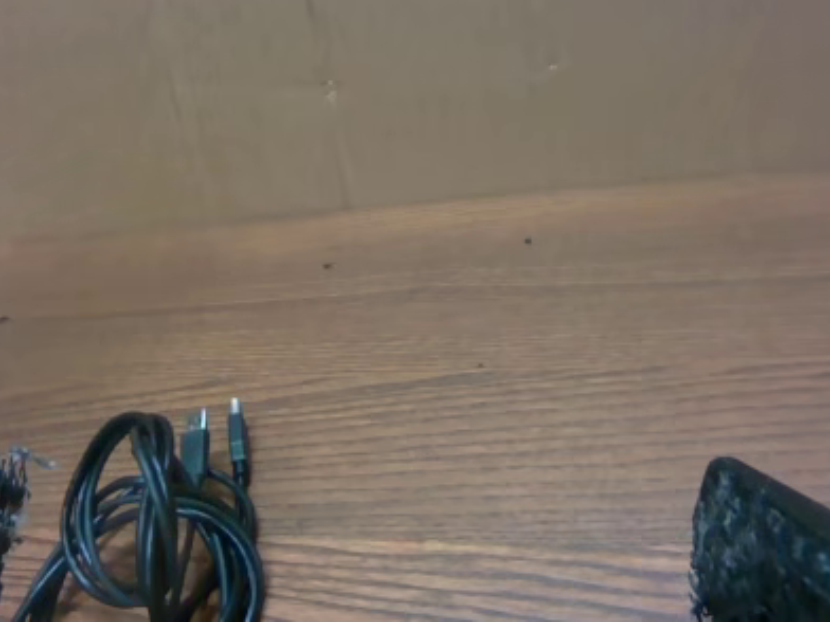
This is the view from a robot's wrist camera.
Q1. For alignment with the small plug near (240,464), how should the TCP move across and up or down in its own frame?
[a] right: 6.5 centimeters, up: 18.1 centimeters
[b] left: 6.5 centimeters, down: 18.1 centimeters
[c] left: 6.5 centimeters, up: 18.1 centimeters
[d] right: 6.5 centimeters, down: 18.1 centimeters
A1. [b]

